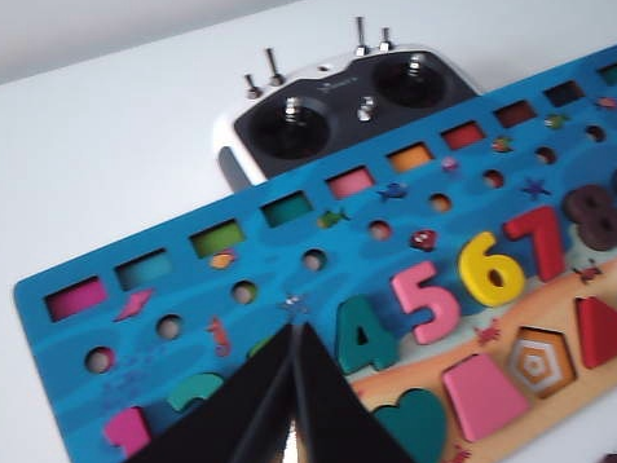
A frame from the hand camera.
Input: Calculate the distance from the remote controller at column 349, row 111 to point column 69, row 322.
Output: Roughly 20.0 cm
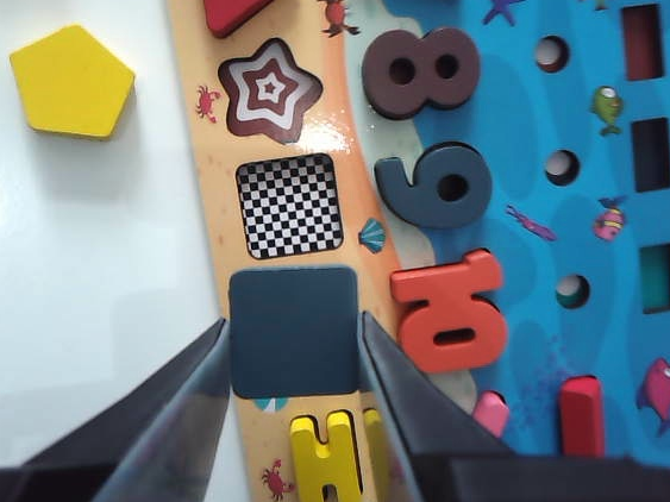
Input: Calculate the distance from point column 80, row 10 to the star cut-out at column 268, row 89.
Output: Roughly 6.4 cm
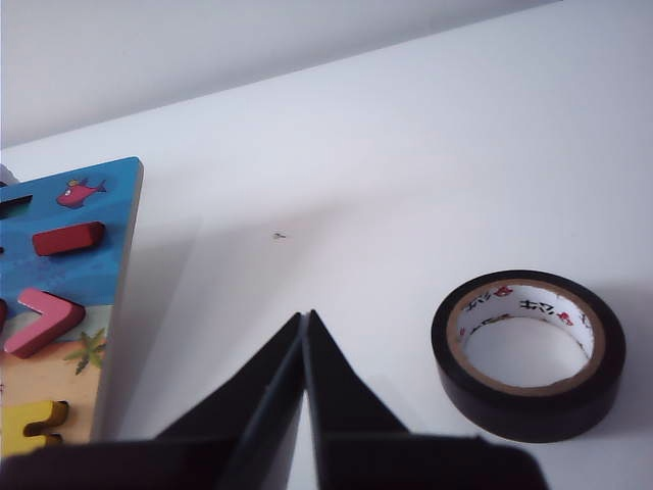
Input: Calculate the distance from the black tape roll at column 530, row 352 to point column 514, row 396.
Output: Roughly 3.5 cm
